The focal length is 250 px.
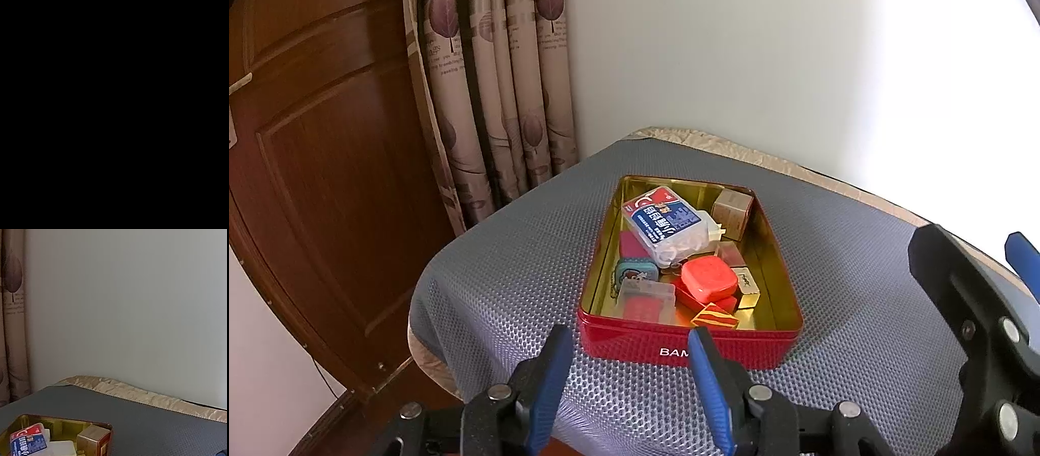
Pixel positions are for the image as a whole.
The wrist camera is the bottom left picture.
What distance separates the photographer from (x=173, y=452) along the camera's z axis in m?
0.43

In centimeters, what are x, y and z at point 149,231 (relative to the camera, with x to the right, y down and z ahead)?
(9.8, -30.7, 62.5)

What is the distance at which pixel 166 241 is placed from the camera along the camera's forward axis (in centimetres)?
60.9

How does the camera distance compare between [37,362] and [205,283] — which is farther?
[37,362]

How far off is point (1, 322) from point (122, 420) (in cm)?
58.1

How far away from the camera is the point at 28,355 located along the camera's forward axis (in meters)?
0.95

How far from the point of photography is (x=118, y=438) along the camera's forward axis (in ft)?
1.54

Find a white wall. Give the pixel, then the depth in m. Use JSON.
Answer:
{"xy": [191, 267], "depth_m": 0.593}

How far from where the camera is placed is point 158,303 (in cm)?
65.6

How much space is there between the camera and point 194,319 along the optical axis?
2.018 feet

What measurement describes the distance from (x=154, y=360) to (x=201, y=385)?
0.15 m

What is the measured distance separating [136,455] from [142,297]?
1.379 ft

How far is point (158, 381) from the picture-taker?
69.8cm

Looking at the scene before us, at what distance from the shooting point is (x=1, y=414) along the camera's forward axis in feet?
1.65

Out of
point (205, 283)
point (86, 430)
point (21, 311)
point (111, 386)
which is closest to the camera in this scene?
point (86, 430)

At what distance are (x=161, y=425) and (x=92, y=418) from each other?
158 millimetres

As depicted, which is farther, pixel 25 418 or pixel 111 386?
pixel 111 386

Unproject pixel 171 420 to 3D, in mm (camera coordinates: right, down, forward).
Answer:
(135, 178, 542)
